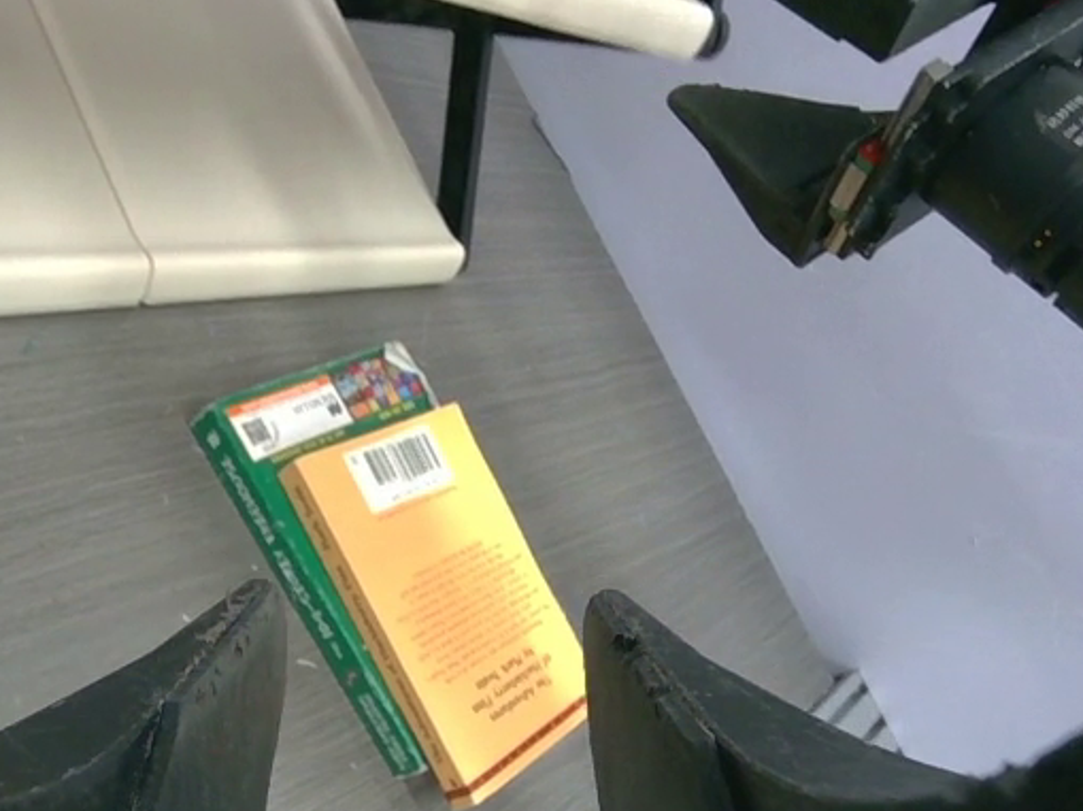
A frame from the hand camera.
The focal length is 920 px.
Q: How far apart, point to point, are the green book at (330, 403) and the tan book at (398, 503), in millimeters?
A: Looks like 67mm.
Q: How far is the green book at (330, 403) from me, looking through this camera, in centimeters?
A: It's about 46.6cm away.
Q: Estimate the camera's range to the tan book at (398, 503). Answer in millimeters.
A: Its depth is about 440mm.
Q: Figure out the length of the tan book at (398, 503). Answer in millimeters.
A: It's about 173mm long.
